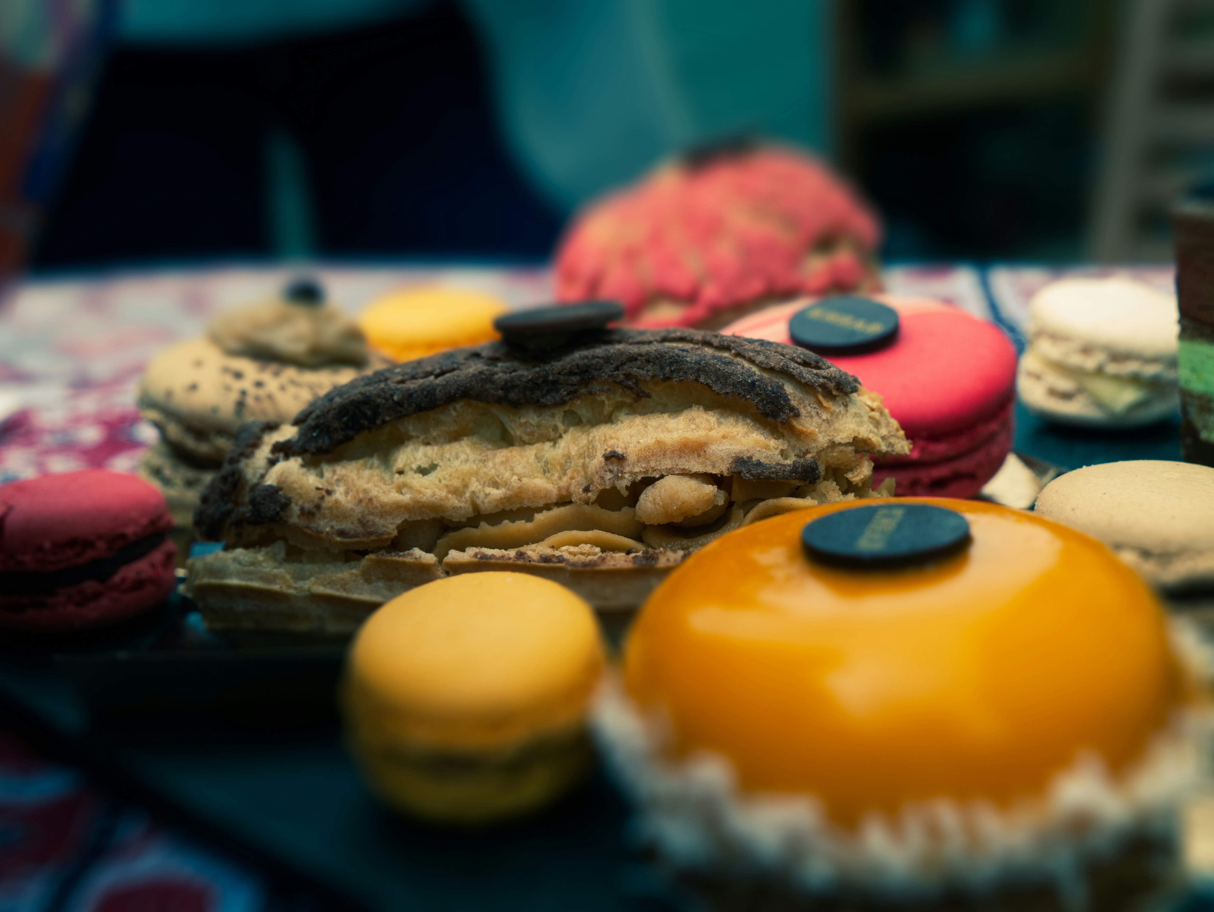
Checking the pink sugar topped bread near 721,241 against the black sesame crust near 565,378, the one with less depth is the black sesame crust.
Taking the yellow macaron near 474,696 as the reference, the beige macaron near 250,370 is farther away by 11.0 cm.
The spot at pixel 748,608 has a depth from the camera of 22.2 cm.
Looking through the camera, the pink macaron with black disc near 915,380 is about 30.0 cm away.
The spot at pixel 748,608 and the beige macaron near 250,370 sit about 15.3 cm from each other.
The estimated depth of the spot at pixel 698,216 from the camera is 39.8 cm.
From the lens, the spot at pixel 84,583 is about 28.3 cm away.
